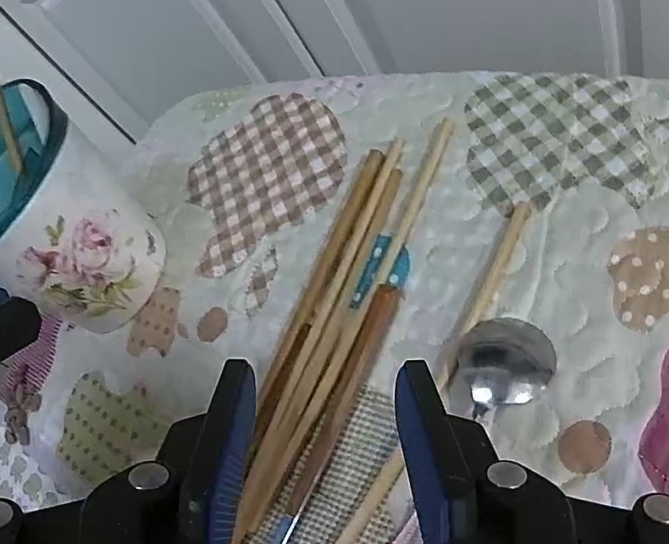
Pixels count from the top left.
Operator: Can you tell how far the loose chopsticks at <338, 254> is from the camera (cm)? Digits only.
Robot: 27.3
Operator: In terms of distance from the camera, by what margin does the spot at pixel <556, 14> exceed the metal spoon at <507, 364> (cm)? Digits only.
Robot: 22.8
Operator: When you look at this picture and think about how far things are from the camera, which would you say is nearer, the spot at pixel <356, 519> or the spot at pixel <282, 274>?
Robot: spot at pixel <356, 519>
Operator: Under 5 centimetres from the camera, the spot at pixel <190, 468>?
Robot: No.
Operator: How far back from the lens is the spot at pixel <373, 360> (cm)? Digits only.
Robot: 23.7
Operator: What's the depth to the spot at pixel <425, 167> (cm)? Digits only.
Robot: 27.1
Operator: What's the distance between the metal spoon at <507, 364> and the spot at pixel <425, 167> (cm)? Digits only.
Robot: 11.6
